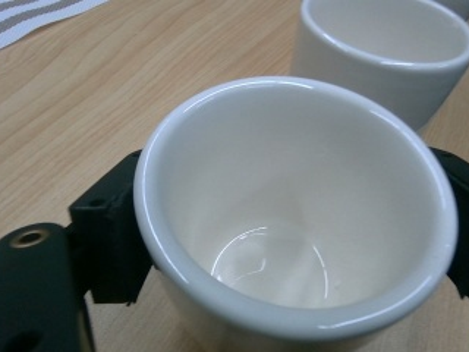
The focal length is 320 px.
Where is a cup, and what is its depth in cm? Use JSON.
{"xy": [296, 216], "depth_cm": 11.9}
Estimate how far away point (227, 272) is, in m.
0.111
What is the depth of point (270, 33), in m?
0.239
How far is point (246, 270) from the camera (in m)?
0.112
